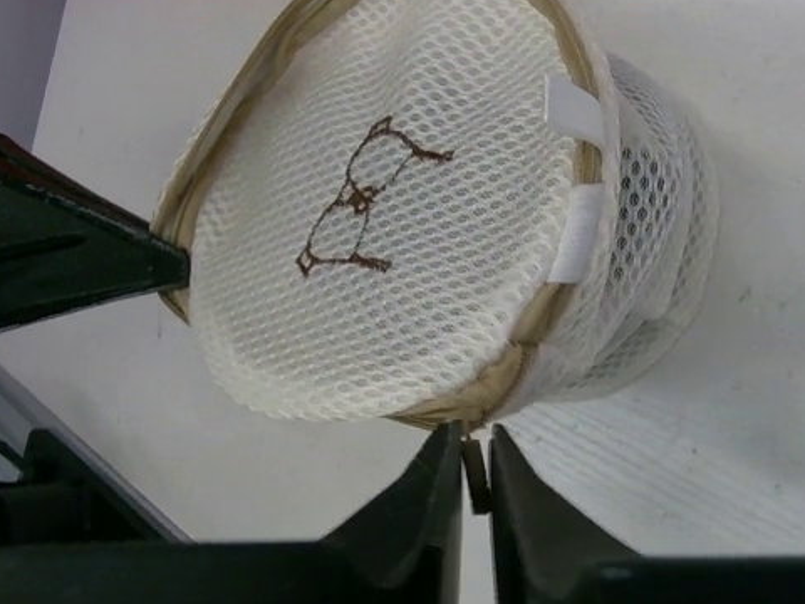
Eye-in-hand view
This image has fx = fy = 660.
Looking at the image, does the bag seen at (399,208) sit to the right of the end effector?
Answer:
No.
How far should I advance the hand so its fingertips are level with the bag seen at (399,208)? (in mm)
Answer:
69 mm.
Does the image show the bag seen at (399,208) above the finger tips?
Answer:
Yes.
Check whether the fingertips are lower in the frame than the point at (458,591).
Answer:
No.
